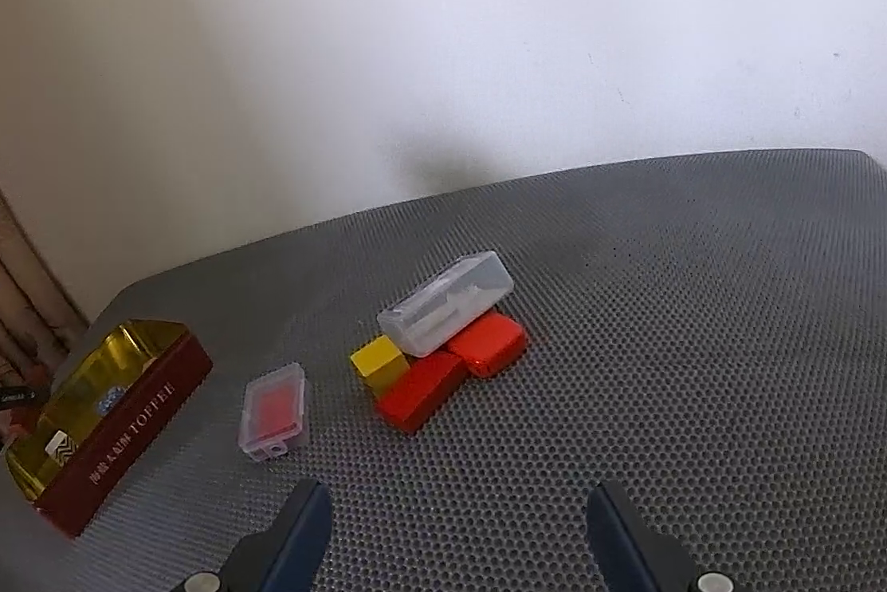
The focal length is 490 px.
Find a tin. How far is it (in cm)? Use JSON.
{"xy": [148, 434], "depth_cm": 39.9}
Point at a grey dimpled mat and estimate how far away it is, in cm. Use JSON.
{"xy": [704, 362], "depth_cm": 29.3}
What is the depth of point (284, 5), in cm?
44.8
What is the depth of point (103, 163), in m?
0.627
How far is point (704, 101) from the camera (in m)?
0.455
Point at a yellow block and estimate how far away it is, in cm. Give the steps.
Pixel: (378, 358)
Edges: (365, 345), (394, 384)
Apparent size = √((394 − 365)² + (384 − 345)²) = 49 px
Actual size ≈ 3.5 cm
Distance from the camera = focal length × actual size ÷ apparent size = 490 × 3.5 ÷ 49 = 35.0 cm
